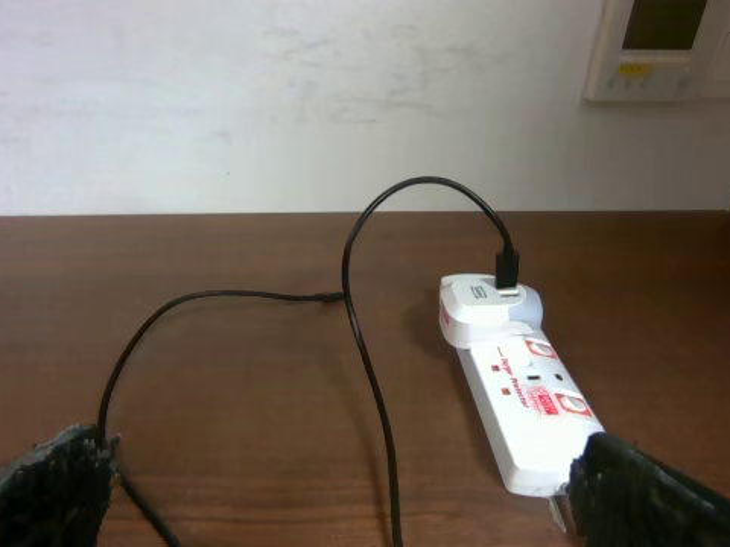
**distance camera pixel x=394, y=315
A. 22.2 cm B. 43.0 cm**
B. 43.0 cm

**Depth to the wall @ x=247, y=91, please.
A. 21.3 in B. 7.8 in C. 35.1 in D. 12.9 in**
A. 21.3 in

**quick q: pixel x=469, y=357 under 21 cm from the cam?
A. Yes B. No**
B. No

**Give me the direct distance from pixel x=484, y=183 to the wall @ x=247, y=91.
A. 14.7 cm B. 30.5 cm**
B. 30.5 cm

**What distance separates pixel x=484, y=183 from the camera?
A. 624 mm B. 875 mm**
A. 624 mm

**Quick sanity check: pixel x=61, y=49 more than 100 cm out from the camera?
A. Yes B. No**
B. No

